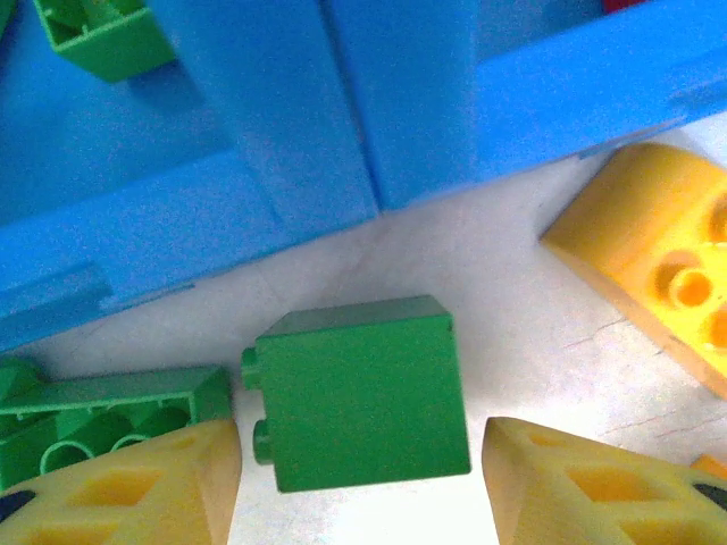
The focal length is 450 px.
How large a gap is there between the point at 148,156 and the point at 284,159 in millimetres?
82

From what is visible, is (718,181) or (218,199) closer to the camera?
(218,199)

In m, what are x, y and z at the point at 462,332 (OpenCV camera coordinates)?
(0.027, 0.015, 0.115)

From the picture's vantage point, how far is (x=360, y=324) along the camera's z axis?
8.7 cm

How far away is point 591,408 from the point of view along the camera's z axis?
4.53 inches

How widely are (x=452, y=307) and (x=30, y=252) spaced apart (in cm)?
8.9

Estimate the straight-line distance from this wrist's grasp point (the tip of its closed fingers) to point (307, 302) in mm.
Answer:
39

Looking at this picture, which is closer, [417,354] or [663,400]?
[417,354]

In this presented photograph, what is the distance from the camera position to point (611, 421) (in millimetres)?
115

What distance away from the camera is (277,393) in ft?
0.283

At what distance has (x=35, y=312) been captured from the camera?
69 millimetres

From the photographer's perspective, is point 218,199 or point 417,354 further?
point 417,354

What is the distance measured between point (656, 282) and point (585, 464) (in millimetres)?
46

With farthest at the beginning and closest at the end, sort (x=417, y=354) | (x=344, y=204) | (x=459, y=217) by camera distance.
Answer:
(x=459, y=217), (x=417, y=354), (x=344, y=204)

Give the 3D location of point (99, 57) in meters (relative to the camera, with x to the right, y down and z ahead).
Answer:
(-0.055, -0.046, 0.094)

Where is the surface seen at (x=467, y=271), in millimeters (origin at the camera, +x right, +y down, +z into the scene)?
(28, -1, 114)

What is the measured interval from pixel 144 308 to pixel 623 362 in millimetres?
125

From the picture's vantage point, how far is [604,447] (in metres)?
0.074

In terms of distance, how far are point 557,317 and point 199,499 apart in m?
0.091

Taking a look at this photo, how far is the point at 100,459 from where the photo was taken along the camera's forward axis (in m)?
0.071

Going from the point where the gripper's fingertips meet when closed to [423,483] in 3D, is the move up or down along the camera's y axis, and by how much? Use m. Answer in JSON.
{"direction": "down", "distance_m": 0.021}

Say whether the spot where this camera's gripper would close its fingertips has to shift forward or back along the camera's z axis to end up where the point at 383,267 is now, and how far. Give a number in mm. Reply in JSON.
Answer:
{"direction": "forward", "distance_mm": 22}

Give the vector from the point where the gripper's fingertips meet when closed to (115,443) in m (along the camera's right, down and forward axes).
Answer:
(-0.054, 0.002, 0.005)

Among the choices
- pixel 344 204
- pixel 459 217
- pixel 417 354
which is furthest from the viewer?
pixel 459 217

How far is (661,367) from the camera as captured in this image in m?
0.113

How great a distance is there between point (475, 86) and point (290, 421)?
0.223 feet

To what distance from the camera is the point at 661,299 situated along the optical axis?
0.306 feet
